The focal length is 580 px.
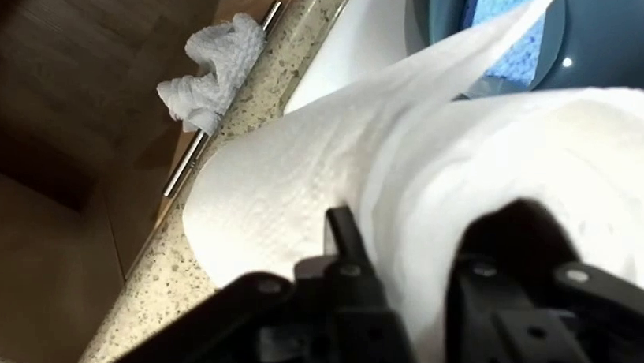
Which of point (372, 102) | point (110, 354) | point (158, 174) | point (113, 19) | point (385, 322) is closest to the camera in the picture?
point (385, 322)

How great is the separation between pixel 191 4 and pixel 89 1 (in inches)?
8.04

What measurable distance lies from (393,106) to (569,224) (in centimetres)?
5.8

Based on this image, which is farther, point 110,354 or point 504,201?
point 110,354

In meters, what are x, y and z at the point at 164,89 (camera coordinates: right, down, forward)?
(-0.152, -0.089, 0.549)

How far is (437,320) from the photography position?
12.8 cm

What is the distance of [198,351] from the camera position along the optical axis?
9.8 centimetres

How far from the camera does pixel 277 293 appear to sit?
0.117 m

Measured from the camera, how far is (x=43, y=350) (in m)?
0.505

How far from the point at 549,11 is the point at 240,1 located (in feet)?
1.565

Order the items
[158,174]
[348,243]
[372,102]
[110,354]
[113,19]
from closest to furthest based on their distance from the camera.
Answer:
[348,243] < [372,102] < [110,354] < [158,174] < [113,19]

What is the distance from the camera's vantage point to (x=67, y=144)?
1.154m

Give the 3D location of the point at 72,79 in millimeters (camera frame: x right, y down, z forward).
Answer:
(-505, -208, 1139)

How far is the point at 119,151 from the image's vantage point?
1194 mm

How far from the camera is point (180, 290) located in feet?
1.471

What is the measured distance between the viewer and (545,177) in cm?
15.4

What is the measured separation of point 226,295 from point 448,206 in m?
0.059

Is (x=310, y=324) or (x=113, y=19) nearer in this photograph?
(x=310, y=324)

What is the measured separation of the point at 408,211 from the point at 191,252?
1.091ft

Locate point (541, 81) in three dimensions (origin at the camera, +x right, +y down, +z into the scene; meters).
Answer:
(0.190, -0.087, 0.525)

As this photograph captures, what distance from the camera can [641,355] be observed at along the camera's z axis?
0.357 feet

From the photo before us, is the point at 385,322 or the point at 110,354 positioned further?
the point at 110,354

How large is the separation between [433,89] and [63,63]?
1.123m
